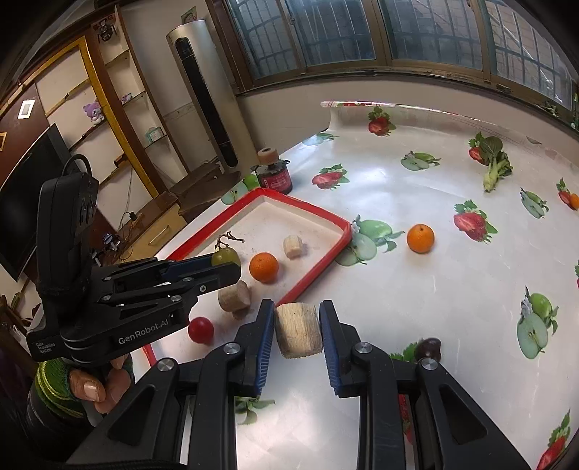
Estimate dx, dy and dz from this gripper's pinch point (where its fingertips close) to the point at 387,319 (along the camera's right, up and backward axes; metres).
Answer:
(0.094, -0.036, -0.077)

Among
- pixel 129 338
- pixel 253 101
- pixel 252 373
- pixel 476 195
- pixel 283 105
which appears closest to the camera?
pixel 252 373

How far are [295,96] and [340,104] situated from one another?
1275 millimetres

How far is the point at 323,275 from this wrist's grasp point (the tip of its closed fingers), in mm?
140

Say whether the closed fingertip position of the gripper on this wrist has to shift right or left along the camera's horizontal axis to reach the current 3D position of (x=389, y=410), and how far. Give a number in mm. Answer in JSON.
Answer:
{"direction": "right", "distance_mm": 24}

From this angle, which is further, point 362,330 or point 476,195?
point 476,195

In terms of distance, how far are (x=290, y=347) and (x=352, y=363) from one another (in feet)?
0.126

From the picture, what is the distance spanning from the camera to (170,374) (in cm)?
5.5

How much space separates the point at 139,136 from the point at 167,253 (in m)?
1.864

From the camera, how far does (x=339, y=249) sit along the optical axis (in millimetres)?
263

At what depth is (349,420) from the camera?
5.91 inches

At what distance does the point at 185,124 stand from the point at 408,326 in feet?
7.577

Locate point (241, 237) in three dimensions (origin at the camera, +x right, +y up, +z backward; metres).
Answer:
(-0.085, 0.019, -0.349)

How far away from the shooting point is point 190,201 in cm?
119.8

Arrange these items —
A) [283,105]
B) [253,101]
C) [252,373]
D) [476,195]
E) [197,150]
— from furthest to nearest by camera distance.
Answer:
[197,150] → [253,101] → [283,105] → [476,195] → [252,373]

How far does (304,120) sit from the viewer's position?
1561mm

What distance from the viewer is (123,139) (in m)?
1.291

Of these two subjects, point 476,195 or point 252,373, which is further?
point 476,195

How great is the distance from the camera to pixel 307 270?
27.3 centimetres

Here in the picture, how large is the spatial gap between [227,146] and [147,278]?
1.925 metres

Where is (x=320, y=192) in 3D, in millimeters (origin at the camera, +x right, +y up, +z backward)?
(44, 101, -384)

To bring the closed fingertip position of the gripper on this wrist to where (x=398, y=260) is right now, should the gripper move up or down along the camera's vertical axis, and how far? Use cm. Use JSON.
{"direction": "up", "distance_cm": 2.3}

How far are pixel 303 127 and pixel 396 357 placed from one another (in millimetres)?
1808

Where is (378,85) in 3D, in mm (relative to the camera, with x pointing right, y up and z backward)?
(495, 973, -992)

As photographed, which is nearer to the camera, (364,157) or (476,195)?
(476,195)

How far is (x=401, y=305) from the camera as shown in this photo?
0.212 meters

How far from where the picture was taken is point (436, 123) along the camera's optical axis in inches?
15.23
